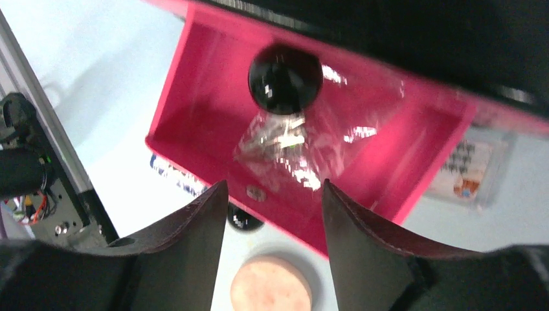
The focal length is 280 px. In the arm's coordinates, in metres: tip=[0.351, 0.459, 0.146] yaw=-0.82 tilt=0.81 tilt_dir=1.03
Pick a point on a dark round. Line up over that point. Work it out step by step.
Dark round: at (284, 78)
Where the gripper would land: (293, 172)
Offset right in the picture ≈ 0.016 m, after correcting for the viewing angle (in raw pixels, the point is left of the landing spot)
Offset up in the picture ≈ 0.051 m
Picture right, in the arm's axes = (cos(yaw), sin(yaw)) = (cos(-0.82), sin(-0.82)) = (0.682, -0.731)
Picture up, in the arm's axes = (-sin(yaw), cos(yaw)) = (0.731, 0.682)
Move = offset right × picture right + offset up × picture up = 0.016 × (0.682, -0.731) + 0.051 × (0.731, 0.682) = (0.048, 0.023) m
New position = tip + move = (0.351, 0.459) + (0.048, 0.023) = (0.399, 0.482) m
Length of the move = √(0.048² + 0.023²) = 0.053 m
Lined up before moving (within 0.02 m)? 0.053 ≥ 0.02, so no
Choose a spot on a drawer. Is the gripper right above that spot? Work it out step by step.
Drawer: at (194, 110)
Where the gripper would land: (293, 172)
Offset right in the picture ≈ -0.076 m
Offset up in the picture ≈ 0.043 m
Picture right, in the arm's axes = (cos(yaw), sin(yaw)) = (cos(-0.82), sin(-0.82)) = (0.682, -0.731)
Picture up, in the arm's axes = (-sin(yaw), cos(yaw)) = (0.731, 0.682)
Move = offset right × picture right + offset up × picture up = -0.076 × (0.682, -0.731) + 0.043 × (0.731, 0.682) = (-0.020, 0.085) m
New position = tip + move = (0.351, 0.459) + (-0.020, 0.085) = (0.331, 0.544) m
Length of the move = √((-0.020)² + 0.085²) = 0.087 m
Lined up (within 0.02 m)? 0.087 ≥ 0.02, so no
